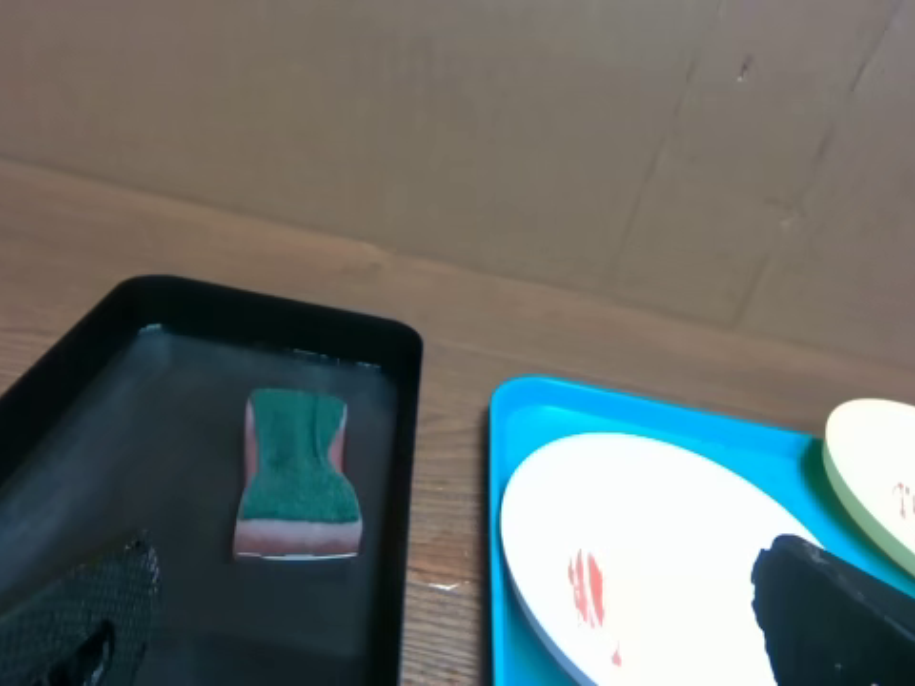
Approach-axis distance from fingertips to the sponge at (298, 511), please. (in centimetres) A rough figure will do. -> around 14 centimetres
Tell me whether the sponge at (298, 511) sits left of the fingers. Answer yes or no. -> yes
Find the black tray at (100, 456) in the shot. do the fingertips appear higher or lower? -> lower
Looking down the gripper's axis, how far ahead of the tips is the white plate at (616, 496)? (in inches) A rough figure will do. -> around 8 inches
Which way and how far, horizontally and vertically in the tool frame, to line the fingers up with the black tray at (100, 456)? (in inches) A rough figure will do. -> 7 inches to the left and 4 inches down
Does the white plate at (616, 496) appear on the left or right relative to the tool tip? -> right
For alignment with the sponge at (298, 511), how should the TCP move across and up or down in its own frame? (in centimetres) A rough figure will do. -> 7 centimetres to the left and 11 centimetres down
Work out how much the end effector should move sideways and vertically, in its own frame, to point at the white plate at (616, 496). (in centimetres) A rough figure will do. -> 9 centimetres to the right and 17 centimetres down
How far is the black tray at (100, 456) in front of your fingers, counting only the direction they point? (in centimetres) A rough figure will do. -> around 17 centimetres
